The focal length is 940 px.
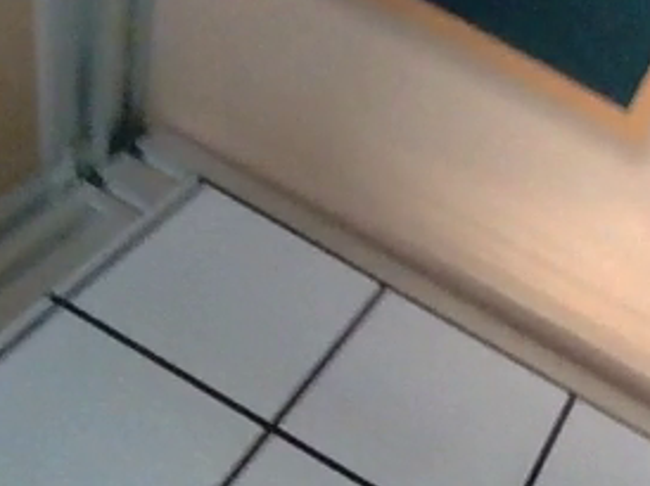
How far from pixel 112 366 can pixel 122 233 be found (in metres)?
0.074

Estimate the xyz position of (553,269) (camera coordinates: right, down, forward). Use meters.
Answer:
(0.105, 0.012, 0.425)

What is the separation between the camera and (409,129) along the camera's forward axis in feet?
1.400

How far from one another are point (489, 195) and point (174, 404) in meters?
0.166

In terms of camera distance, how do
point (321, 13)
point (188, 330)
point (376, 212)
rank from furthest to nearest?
point (376, 212)
point (321, 13)
point (188, 330)

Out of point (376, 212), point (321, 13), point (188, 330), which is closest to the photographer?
point (188, 330)

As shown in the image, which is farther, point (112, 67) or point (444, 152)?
point (112, 67)

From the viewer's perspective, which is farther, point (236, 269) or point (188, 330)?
point (236, 269)

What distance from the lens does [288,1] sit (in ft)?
1.397

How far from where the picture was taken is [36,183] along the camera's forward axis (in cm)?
45.8

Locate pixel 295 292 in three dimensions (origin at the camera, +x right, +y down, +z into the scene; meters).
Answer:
(-0.012, 0.022, 0.420)

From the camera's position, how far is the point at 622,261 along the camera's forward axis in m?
0.405

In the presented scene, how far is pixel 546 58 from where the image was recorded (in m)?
0.378

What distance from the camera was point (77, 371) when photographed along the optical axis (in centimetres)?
36.8

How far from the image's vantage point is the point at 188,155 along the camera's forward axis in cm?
48.2

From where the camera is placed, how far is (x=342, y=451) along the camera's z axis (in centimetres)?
36.4

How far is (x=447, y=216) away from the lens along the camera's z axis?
0.440 metres

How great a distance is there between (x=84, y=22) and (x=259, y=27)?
0.255 feet

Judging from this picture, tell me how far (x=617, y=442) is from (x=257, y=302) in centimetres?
16.9

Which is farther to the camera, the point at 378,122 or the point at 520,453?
the point at 378,122

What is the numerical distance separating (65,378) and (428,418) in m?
0.143

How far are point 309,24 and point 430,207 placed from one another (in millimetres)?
96

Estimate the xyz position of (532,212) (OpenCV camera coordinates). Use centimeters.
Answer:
(9.3, -1.4, 41.6)
